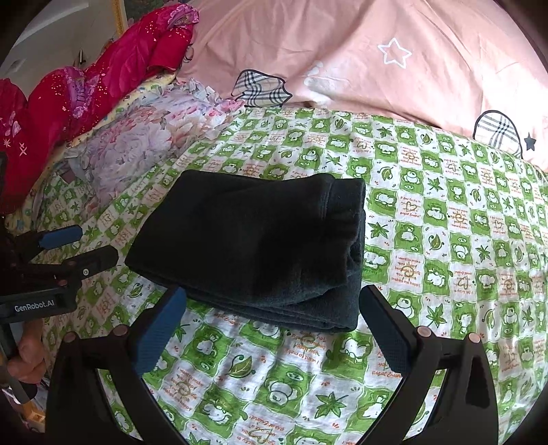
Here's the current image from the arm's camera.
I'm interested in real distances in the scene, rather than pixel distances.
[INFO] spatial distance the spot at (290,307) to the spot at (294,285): 28 millimeters
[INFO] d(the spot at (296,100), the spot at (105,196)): 449 millimeters
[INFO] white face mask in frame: No
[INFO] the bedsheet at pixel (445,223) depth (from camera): 204 millimeters
